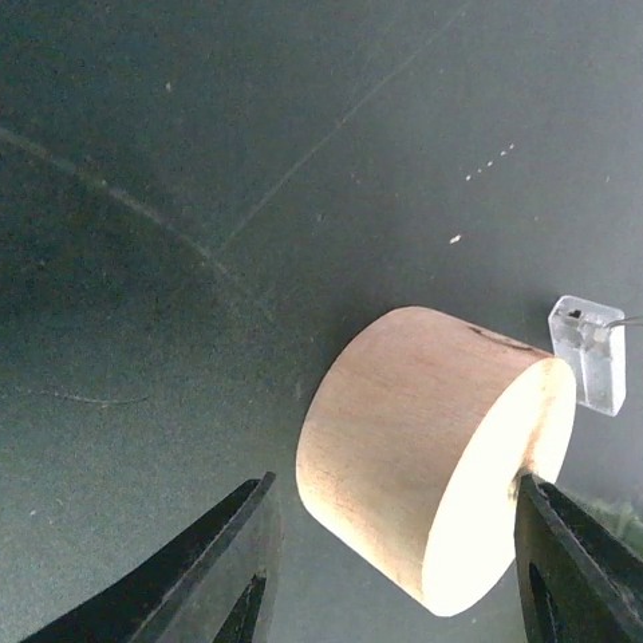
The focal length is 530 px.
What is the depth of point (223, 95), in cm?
10.4
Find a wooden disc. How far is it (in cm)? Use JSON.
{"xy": [429, 418], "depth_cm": 13.1}
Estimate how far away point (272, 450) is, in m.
0.145
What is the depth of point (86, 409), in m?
0.103
